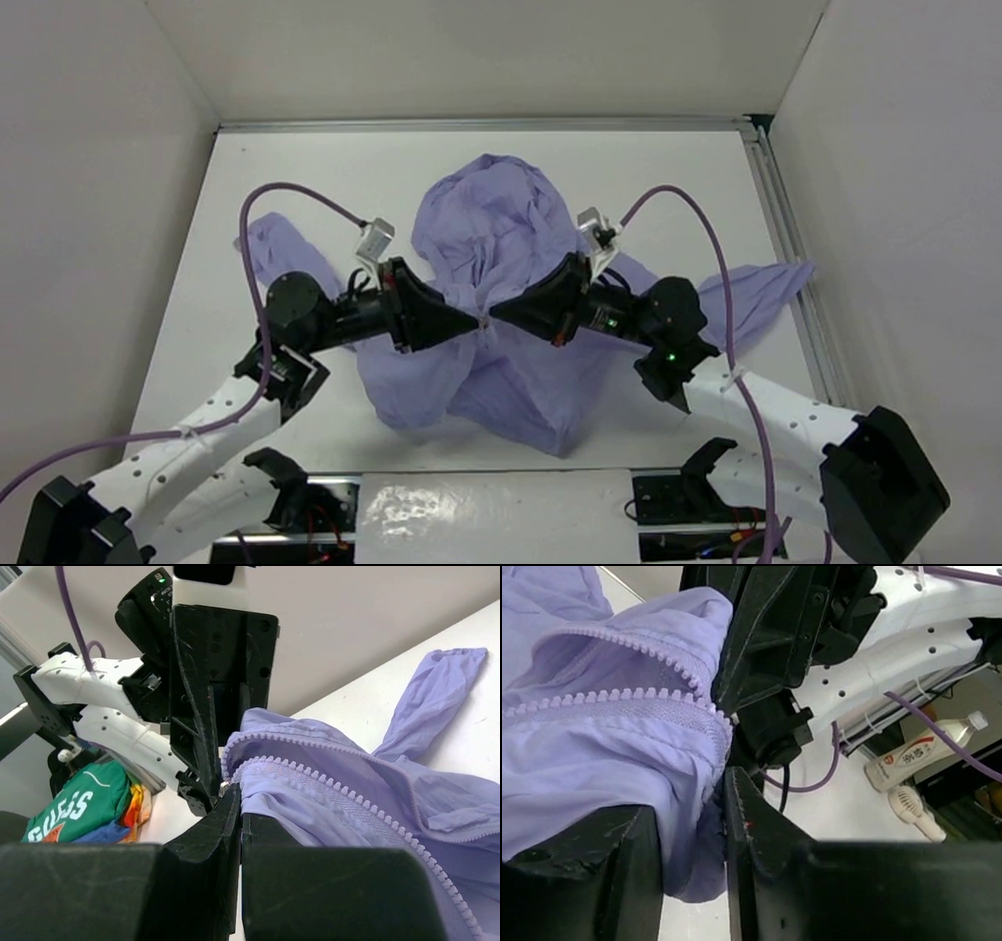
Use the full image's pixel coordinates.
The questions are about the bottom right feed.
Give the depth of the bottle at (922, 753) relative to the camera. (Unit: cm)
about 85.2 cm

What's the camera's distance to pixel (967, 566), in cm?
about 39.2 cm

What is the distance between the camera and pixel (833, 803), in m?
about 0.774 m

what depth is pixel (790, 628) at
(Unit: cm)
about 21.8 cm

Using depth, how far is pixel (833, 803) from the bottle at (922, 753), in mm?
about 207 mm

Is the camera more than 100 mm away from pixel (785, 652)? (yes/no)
yes

